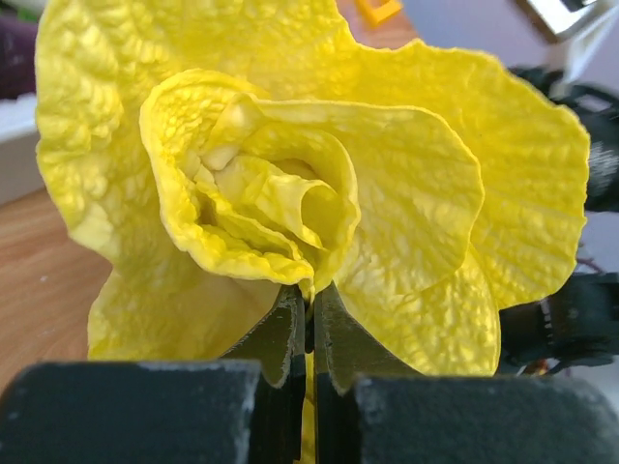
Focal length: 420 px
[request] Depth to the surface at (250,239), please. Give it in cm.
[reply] 11.9
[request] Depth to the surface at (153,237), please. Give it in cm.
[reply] 12.5
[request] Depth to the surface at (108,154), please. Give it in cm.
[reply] 11.2
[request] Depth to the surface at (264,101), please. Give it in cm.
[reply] 11.9
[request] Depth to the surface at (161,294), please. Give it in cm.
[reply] 12.9
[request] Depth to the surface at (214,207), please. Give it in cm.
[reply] 12.1
